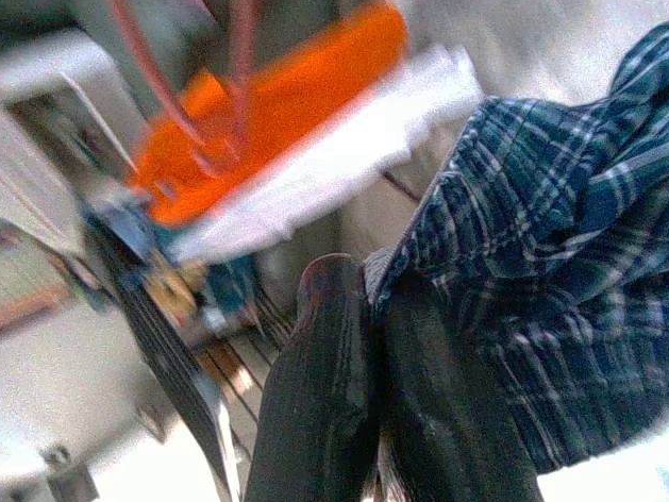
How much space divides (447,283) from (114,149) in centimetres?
113.0

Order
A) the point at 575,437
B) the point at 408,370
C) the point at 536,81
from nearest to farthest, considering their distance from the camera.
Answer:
the point at 408,370 < the point at 575,437 < the point at 536,81

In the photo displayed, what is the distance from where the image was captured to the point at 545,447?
0.088 meters

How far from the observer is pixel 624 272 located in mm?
96

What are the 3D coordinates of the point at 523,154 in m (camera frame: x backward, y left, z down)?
(-0.096, -0.042, -0.021)

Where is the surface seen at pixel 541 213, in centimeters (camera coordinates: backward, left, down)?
(-9.5, -4.6, -0.8)

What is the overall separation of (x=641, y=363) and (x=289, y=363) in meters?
0.077

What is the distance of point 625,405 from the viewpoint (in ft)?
0.290

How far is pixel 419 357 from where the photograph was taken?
0.064 m

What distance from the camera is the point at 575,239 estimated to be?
97mm

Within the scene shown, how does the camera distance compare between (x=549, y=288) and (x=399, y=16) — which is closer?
(x=549, y=288)

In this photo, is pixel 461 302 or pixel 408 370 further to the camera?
pixel 461 302

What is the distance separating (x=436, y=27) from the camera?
87.0 cm

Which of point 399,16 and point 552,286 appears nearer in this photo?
point 552,286

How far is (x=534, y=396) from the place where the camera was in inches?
3.61

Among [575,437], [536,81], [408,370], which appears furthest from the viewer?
[536,81]

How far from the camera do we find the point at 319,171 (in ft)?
2.298

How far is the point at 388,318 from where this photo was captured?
0.236 ft

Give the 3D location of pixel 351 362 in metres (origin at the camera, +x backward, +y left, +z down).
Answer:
(-0.062, -0.002, 0.016)

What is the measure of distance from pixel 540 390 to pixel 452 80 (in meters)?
0.719

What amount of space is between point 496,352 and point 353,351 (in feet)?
0.157

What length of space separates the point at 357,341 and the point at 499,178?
0.051 meters

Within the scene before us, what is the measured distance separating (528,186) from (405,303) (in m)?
0.043
